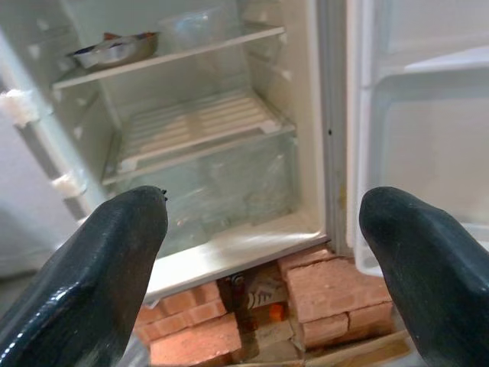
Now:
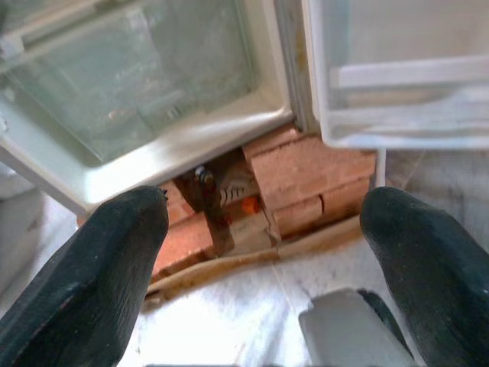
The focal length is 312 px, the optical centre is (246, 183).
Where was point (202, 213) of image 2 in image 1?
[232, 314]
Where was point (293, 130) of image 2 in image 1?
[325, 250]
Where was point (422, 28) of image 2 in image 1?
[438, 199]
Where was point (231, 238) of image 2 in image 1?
[256, 344]
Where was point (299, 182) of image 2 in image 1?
[330, 298]
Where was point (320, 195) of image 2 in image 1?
[347, 312]
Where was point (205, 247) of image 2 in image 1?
[234, 349]
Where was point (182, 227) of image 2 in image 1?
[213, 325]
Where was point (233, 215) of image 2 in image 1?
[259, 320]
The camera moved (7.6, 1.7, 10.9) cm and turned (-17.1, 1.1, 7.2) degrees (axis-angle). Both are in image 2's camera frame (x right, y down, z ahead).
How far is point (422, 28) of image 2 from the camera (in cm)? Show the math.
Same point in image 1: (438, 199)
Lens distortion: small
Corrected for the turn = (438, 199) rotated by (17.1, -1.1, -7.2) degrees = (432, 80)
Disparity in y = 80 - 28 = 52 px
Pixels from centre = 80 - 183 = -103 px
Depth = (focal length * move down - pixels from centre * move ahead) / disparity = (312 * 1.7 - (-103) * 10.9) / 52 = (530.4 - (-1122.7)) / 52 = 1653.1 / 52 = 31.8 cm
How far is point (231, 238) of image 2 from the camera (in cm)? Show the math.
Same point in image 1: (256, 344)
Lens distortion: small
Corrected for the turn = (256, 344) rotated by (17.1, -1.1, -7.2) degrees = (262, 237)
Disparity in x = 262 - 231 = 31 px
Pixels from centre = 262 - 246 = 16 px
Depth = (focal length * move right - pixels from centre * move ahead) / disparity = (312 * 7.6 - 16 * 10.9) / 31 = (2371.2 - 174.4) / 31 = 2196.8 / 31 = 70.9 cm
